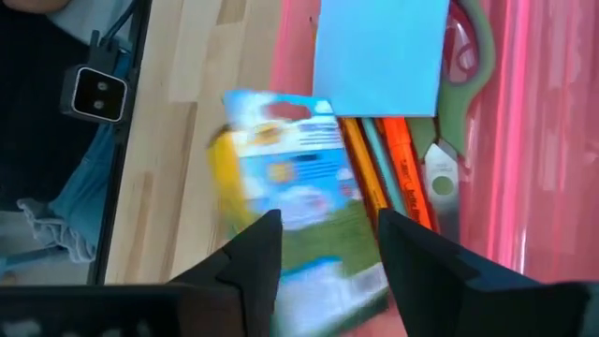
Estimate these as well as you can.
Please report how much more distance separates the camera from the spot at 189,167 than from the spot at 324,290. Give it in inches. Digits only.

4.9

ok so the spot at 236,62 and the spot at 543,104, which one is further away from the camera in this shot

spot at 236,62

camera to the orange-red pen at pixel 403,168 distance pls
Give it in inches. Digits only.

6.7

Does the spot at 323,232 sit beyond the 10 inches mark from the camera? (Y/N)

N

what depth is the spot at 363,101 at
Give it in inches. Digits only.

6.8

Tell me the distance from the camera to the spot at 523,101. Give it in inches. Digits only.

6.2

